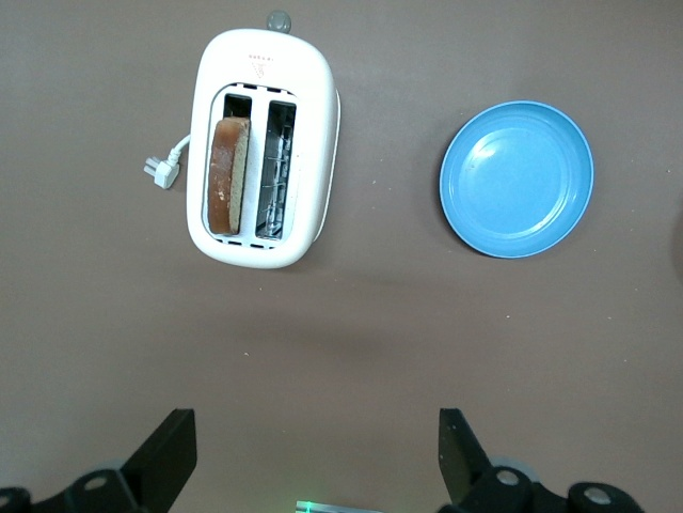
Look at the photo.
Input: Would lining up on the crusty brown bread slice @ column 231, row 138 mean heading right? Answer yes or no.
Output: No
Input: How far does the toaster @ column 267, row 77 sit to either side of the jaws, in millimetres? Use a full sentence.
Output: Centering the tool tip on the toaster @ column 267, row 77 calls for a sideways translation of 61 mm left.
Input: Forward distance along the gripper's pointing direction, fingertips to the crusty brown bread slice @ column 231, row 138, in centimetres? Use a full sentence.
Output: Projected onto the approach axis, the distance from the fingertips to the crusty brown bread slice @ column 231, row 138 comes to 18.8 cm.
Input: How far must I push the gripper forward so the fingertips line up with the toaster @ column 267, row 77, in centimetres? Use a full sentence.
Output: In the pointing direction, the distance still to close between the jaws and the toaster @ column 267, row 77 is 22.8 cm.
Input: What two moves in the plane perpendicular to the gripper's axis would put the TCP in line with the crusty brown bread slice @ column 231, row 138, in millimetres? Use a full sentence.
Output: To center the crusty brown bread slice @ column 231, row 138 on the tool axis, the gripper moves 84 mm left and 147 mm up.
